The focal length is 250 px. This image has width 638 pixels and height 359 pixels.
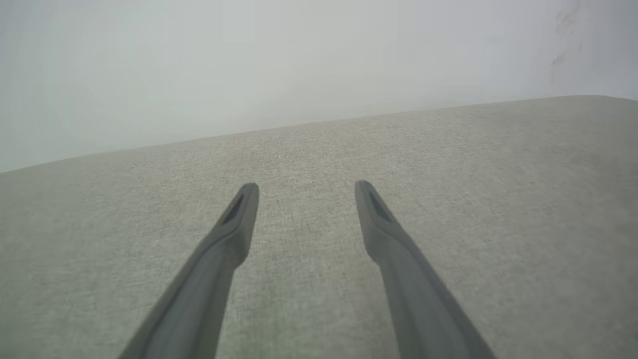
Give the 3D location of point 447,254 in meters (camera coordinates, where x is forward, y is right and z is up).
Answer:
(0.145, 0.078, -0.051)

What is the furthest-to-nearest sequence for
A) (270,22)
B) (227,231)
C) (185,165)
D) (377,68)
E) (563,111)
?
(377,68) > (270,22) > (563,111) > (185,165) > (227,231)

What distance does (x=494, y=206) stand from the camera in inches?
6.92

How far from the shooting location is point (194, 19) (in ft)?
1.264

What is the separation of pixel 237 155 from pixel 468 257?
22.7cm

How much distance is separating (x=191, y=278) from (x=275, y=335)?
0.070m

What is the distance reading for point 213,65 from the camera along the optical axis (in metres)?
0.425

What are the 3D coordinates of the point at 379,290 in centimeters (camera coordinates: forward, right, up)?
(12.9, 3.2, -6.4)

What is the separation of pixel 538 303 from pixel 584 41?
0.795m

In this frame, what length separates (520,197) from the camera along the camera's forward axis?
0.182 metres

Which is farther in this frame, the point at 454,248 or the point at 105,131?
the point at 105,131

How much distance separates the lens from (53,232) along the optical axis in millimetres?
177

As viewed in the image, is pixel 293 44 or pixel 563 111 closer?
pixel 563 111

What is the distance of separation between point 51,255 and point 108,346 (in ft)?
0.330

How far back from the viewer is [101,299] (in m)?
0.130

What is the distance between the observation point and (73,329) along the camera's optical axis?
116 mm

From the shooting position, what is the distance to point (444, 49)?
0.496 meters

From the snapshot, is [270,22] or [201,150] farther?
[270,22]

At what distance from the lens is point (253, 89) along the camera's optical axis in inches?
18.11

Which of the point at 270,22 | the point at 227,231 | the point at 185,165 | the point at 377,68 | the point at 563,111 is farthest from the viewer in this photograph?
the point at 377,68

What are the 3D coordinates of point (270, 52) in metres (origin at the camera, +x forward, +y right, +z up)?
(0.433, -0.086, 0.211)

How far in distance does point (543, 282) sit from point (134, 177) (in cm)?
33.5

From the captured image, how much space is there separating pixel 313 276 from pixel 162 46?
0.452 m
